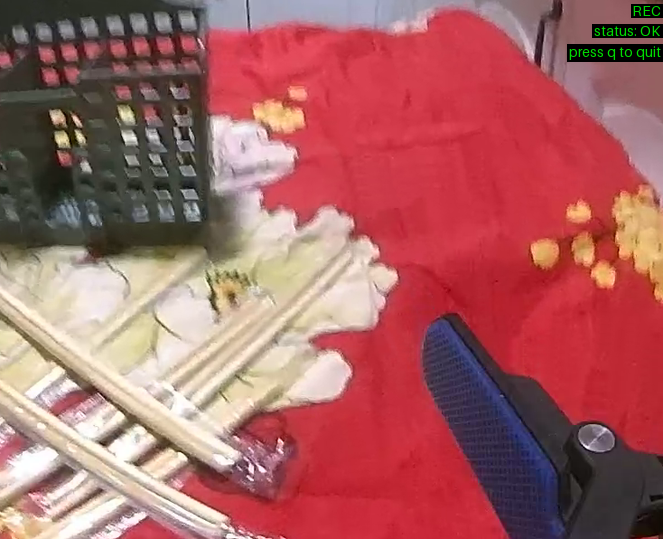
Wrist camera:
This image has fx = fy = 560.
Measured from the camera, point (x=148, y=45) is 287 mm away.
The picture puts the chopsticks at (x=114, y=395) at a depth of 209 mm.
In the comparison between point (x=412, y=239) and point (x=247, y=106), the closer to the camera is point (x=412, y=239).
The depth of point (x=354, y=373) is 235 mm.
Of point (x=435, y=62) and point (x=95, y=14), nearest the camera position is point (x=95, y=14).
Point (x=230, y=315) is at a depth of 257 mm.
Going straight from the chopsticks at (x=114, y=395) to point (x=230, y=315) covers 69 mm.
